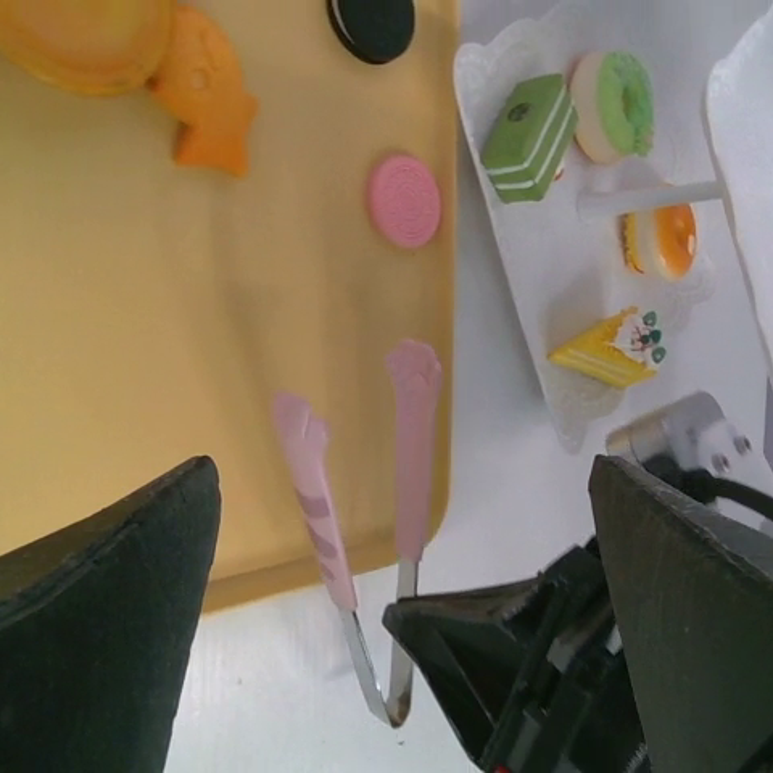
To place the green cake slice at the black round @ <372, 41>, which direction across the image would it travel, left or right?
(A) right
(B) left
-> B
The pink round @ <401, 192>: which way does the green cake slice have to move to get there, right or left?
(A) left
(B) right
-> A
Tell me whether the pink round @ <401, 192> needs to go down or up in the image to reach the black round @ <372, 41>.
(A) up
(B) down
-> A
